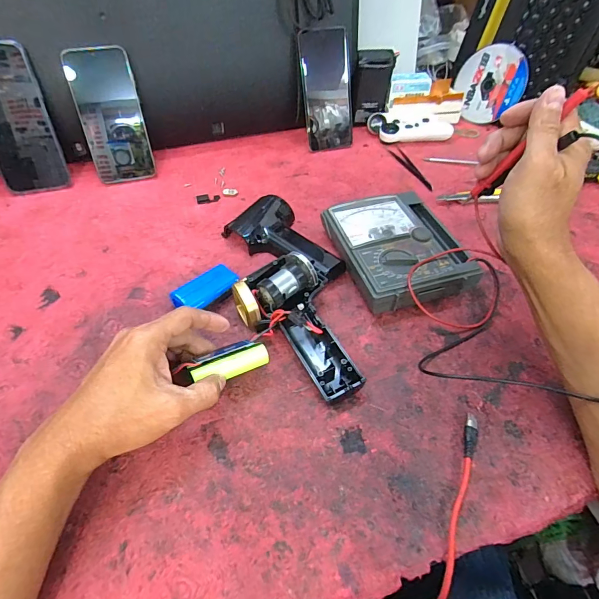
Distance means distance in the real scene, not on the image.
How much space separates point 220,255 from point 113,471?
249 mm

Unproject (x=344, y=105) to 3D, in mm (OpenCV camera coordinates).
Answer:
(69, -296, 599)

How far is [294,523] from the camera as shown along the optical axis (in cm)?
27.5

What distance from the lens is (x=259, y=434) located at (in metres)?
0.316

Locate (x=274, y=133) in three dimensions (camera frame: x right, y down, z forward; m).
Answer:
(-0.041, -0.275, 0.652)

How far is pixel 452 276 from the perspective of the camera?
39.6 cm

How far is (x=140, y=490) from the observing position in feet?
0.922

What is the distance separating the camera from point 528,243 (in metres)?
0.292

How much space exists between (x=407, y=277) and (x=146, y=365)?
0.248 meters

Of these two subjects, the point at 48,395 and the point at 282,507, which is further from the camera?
the point at 48,395

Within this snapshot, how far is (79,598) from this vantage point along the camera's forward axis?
244mm

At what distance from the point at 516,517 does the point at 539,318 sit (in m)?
0.149

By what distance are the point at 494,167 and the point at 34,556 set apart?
0.422m

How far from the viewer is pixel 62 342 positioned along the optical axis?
1.214 feet

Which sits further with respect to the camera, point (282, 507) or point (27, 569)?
point (282, 507)

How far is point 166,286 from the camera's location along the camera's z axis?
16.37 inches

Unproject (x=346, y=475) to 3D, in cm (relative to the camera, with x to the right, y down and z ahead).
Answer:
(3.6, 13.4, 29.9)

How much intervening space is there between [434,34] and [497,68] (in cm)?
15.3

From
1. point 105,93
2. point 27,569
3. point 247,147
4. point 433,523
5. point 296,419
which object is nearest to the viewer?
point 27,569

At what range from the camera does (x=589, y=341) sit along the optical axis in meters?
0.285

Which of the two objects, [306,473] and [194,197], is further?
[194,197]

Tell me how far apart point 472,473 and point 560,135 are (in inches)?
10.19

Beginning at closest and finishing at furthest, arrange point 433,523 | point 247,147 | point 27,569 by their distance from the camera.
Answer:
point 27,569
point 433,523
point 247,147
